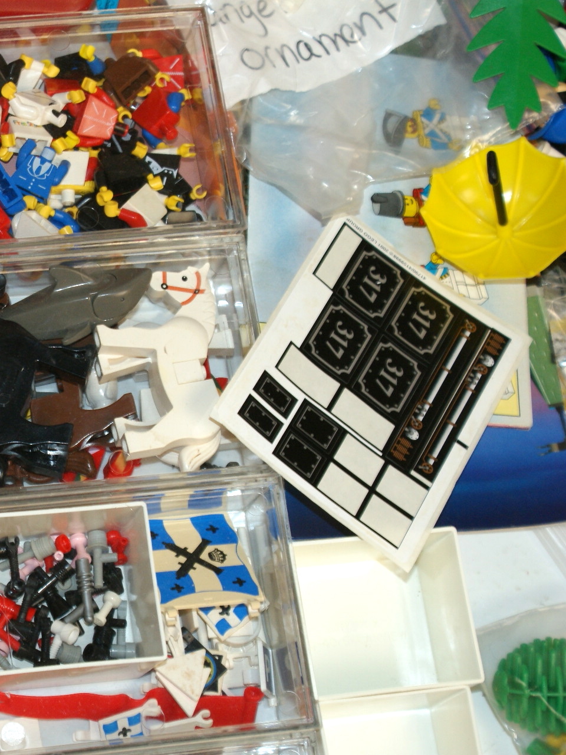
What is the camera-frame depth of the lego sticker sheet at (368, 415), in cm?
82.6
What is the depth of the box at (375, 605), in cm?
82.1
